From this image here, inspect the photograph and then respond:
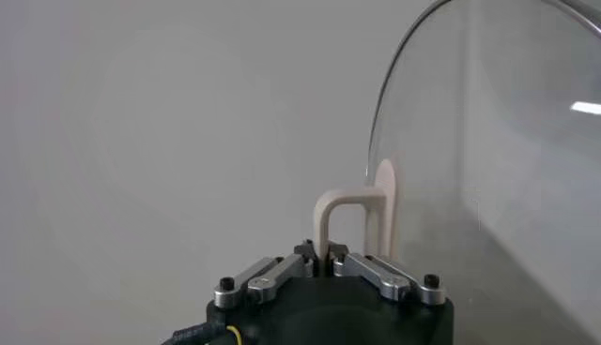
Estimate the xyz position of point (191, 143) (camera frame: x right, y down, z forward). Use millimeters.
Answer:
(-220, -62, 603)

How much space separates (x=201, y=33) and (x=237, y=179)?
0.901ft

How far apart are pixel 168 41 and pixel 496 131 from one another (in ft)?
1.854

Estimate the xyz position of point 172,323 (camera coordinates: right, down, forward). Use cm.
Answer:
(-31.4, 35.6, 73.3)

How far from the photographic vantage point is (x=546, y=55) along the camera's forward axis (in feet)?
1.113

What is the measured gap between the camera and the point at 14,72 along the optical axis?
1.961 feet

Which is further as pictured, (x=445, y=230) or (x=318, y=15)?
(x=445, y=230)

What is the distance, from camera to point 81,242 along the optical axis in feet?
2.258

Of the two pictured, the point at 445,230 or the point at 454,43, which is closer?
the point at 454,43

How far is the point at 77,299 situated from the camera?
2.407ft

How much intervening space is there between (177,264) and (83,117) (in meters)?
0.361

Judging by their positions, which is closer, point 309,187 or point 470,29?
point 470,29

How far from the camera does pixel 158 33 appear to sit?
0.547m

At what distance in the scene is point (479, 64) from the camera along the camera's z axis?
48.1 cm

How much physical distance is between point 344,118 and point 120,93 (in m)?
0.431

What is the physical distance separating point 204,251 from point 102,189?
250 mm

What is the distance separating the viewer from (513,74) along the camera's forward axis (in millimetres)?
398

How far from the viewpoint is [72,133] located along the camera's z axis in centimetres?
62.4

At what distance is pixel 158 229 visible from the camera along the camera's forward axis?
663 millimetres

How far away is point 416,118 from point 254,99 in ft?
1.019

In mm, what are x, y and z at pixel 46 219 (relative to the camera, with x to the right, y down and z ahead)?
(-574, 99, 682)
